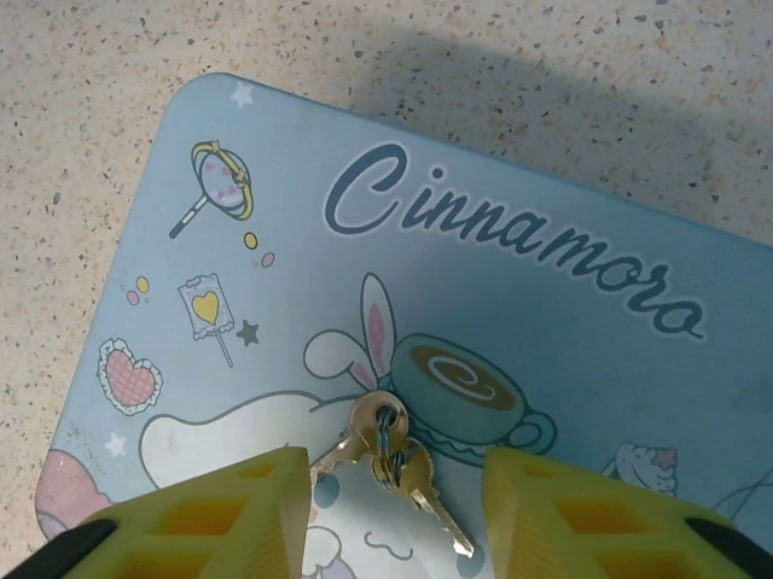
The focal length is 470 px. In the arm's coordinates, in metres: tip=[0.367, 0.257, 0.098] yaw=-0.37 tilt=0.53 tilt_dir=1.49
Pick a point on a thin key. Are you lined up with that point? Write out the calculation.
Thin key: at (414, 485)
Where the gripper would land: (401, 458)
Offset right in the image ≈ 0.003 m
Offset up in the image ≈ -0.006 m
Image right, in the arm's axes = (cos(yaw), sin(yaw)) = (cos(-0.37), sin(-0.37)) = (0.932, -0.362)
Image up, in the arm's axes = (-sin(yaw), cos(yaw)) = (0.362, 0.932)
Move = offset right × image right + offset up × image up = 0.003 × (0.932, -0.362) + (-0.006) × (0.362, 0.932) = (0.001, -0.007) m
Target = tip + move = (0.367, 0.257) + (0.001, -0.007) = (0.368, 0.250) m
Distance to move = √(0.001² + (-0.007)²) = 0.007 m
Lined up (within 0.02 m)? 0.007 < 0.02, so yes
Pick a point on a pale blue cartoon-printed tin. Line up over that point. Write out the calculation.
Pale blue cartoon-printed tin: at (318, 256)
Where the gripper would land: (401, 458)
Offset right in the image ≈ -0.018 m
Offset up in the image ≈ 0.044 m
Image right, in the arm's axes = (cos(yaw), sin(yaw)) = (cos(-0.37), sin(-0.37)) = (0.932, -0.362)
Image up, in the arm's axes = (-sin(yaw), cos(yaw)) = (0.362, 0.932)
Move = offset right × image right + offset up × image up = -0.018 × (0.932, -0.362) + 0.044 × (0.362, 0.932) = (-0.001, 0.048) m
Target = tip + move = (0.367, 0.257) + (-0.001, 0.048) = (0.366, 0.305) m
Distance to move = √((-0.001)² + 0.048²) = 0.048 m
Already lined up (within 0.02 m)? 0.048 ≥ 0.02, so no
